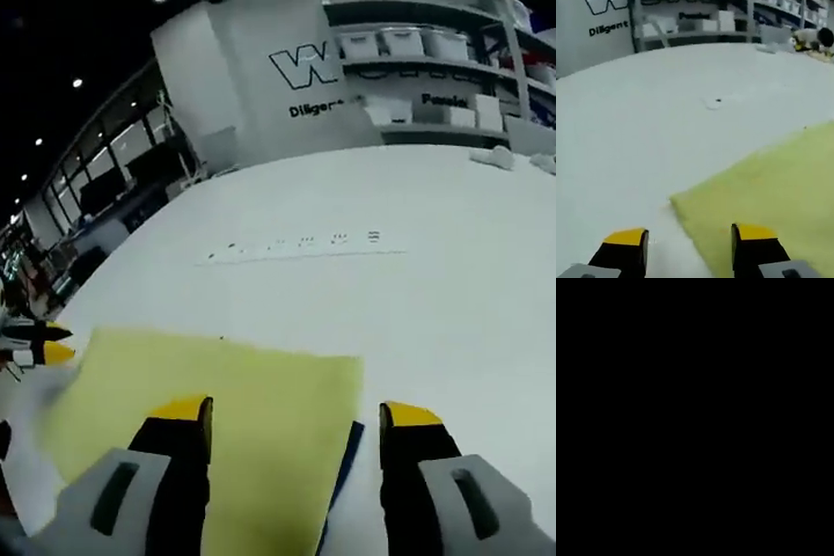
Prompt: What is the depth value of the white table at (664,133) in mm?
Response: 256

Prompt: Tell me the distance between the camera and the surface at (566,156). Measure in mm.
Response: 218

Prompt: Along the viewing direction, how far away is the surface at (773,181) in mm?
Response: 183

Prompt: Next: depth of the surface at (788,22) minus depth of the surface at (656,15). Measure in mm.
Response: 958

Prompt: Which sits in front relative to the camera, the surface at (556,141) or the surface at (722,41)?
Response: surface at (556,141)

